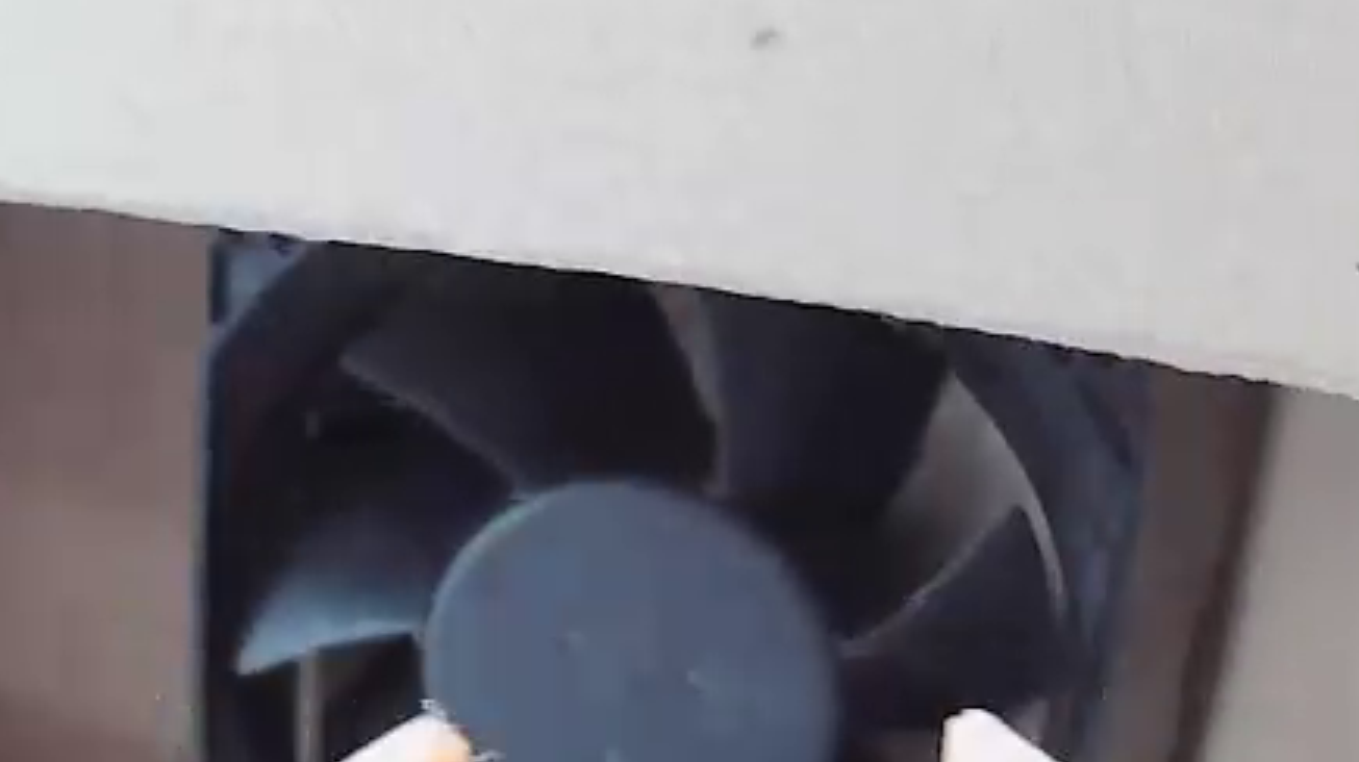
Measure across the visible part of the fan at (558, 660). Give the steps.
Real span ~ 10.3 cm
Edge pixels: (203, 598), (1077, 751)
Apparent span = sqrt((1077 - 203)**2 + (751 - 598)**2) = 887 px
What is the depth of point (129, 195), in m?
0.104
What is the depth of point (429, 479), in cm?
18.8
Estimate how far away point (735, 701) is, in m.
0.171
